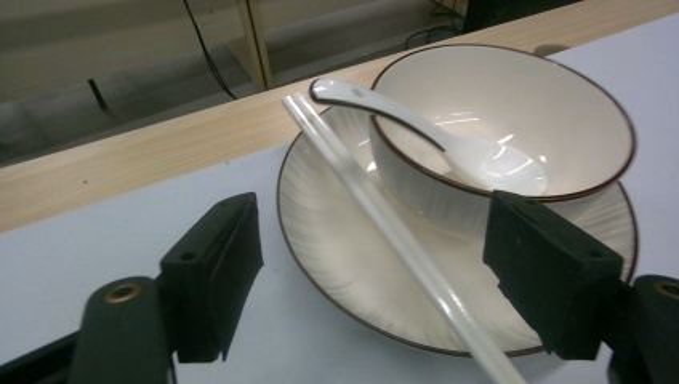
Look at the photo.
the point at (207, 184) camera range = 23 cm
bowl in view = true
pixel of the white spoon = (449, 144)
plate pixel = (335, 263)
